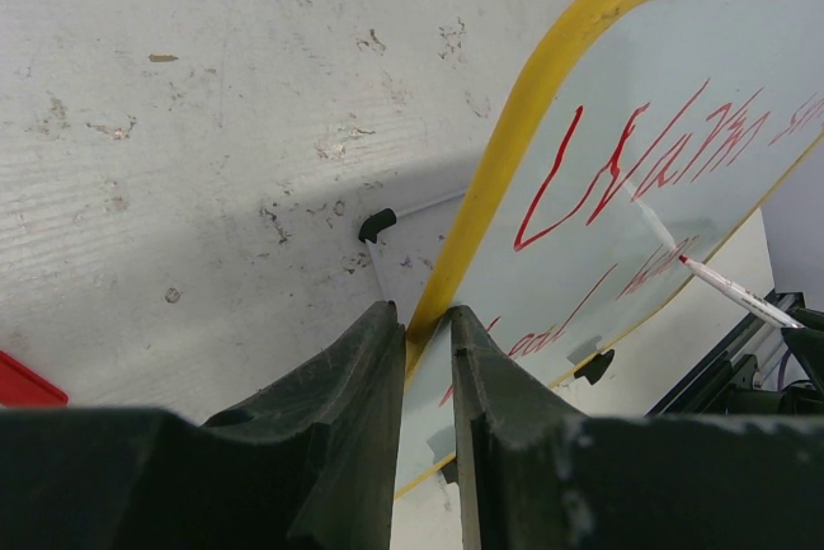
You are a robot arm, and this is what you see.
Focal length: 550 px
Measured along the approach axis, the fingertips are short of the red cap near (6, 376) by 0.009 m.
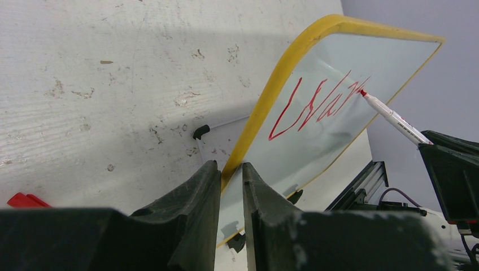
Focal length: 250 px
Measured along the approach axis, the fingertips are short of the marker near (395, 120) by 0.071 m.
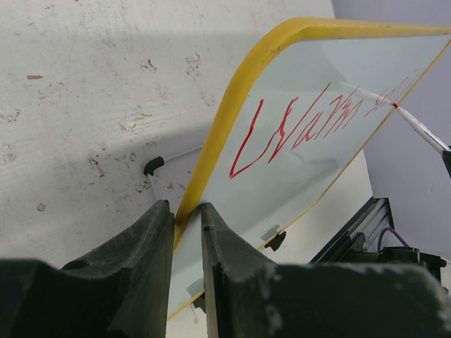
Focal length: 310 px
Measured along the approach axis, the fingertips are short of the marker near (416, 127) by 0.182 m.
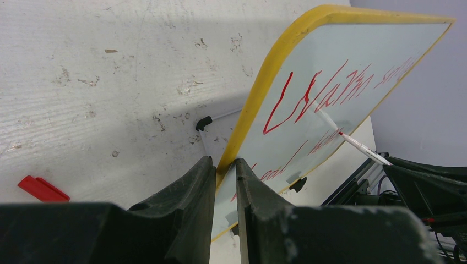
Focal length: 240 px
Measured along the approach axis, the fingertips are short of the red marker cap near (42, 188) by 0.008 m.
